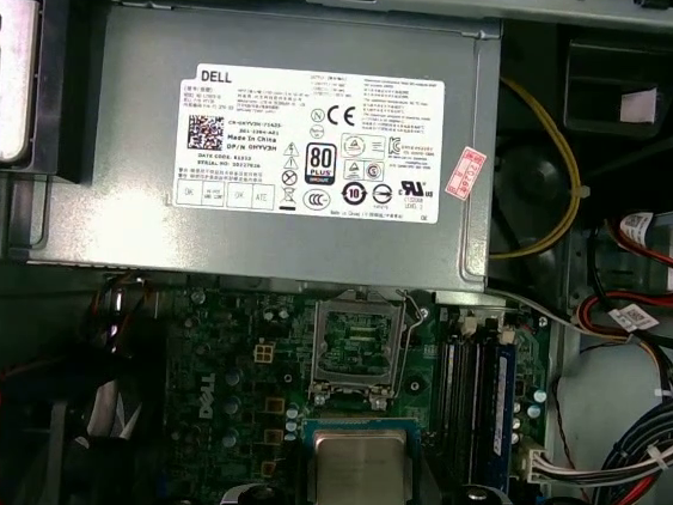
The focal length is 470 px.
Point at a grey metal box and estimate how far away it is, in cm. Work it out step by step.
Pixel: (116, 219)
Edge pixels: (256, 275), (276, 5)
Size in the image = √((276 - 256)² + (275 - 5)²) = 271 px
True size ≈ 7.9 cm
Depth = focal length × true size / size in the image = 470 × 7.9 / 271 = 13.7 cm
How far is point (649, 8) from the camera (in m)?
0.133
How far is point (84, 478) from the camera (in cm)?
16.3
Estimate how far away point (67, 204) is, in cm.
13.5
